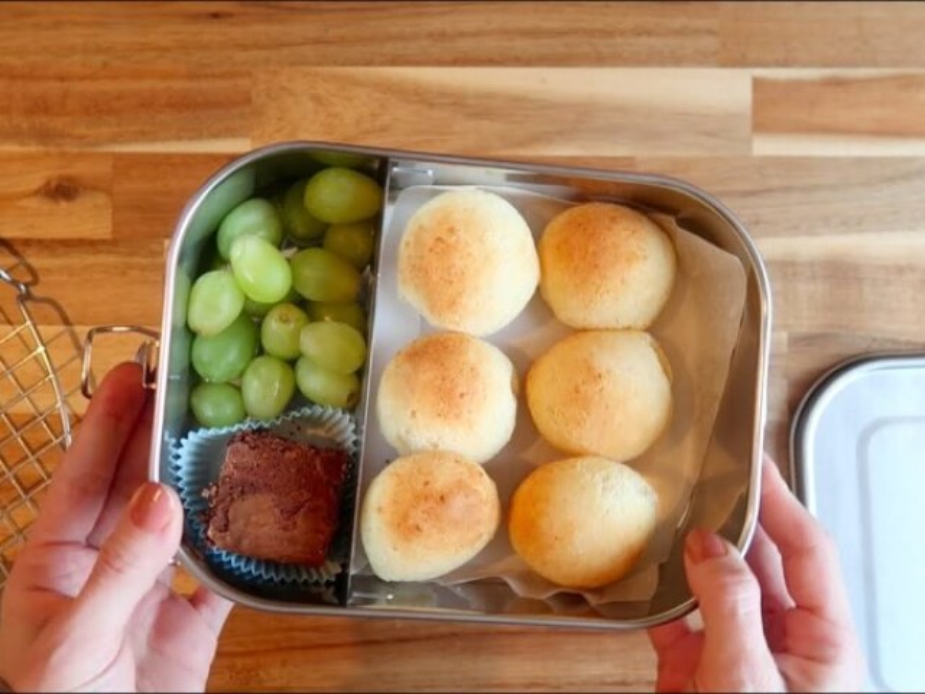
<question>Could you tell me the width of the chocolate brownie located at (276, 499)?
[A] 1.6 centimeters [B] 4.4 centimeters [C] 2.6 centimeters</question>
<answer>B</answer>
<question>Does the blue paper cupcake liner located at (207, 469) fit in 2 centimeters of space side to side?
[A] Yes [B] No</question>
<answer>B</answer>
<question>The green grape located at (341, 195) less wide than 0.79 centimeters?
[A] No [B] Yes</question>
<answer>A</answer>
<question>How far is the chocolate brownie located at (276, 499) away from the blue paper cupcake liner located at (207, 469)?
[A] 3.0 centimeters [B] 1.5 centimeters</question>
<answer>A</answer>
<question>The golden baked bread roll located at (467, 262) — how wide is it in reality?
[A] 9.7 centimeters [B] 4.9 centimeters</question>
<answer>B</answer>
